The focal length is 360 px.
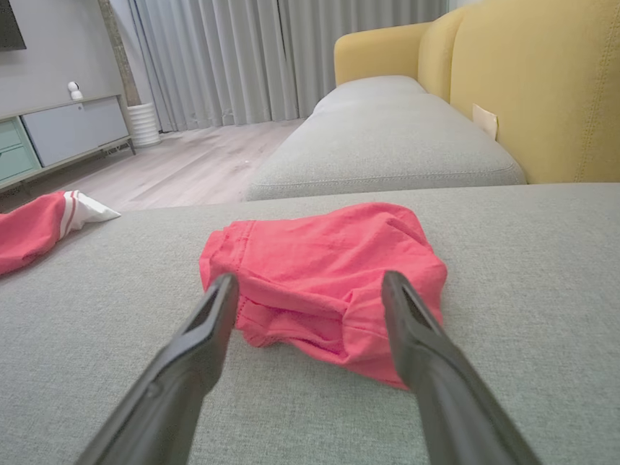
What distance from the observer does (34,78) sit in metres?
2.60

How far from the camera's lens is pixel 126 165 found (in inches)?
108.24

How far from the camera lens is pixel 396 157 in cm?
71.6

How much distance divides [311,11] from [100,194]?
2.63 meters

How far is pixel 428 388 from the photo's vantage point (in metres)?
0.07

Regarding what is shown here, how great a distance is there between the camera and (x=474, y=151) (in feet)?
2.30

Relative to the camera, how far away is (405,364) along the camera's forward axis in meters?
0.08

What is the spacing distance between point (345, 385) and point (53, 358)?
8.54 inches

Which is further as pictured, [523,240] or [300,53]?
[300,53]

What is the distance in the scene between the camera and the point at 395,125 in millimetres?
920

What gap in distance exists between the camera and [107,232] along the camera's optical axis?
45.5 centimetres

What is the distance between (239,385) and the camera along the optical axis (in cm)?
21.2

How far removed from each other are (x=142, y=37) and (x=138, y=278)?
4.34 metres

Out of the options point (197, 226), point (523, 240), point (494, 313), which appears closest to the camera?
point (494, 313)

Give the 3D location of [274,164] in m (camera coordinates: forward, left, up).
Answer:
(0.785, 0.077, 0.146)

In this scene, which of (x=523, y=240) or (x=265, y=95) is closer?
(x=523, y=240)

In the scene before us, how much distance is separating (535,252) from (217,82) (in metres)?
4.10

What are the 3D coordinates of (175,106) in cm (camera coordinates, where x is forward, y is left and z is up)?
(405.5, 151.1, 141.4)

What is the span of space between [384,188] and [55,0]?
137.42 inches

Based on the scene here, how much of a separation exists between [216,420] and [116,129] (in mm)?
3254

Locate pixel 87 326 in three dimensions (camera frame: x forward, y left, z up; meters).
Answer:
(0.278, 0.180, -0.076)

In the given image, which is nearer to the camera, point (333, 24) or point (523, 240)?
point (523, 240)

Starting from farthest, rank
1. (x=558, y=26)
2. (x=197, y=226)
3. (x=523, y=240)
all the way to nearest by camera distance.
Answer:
(x=558, y=26), (x=197, y=226), (x=523, y=240)
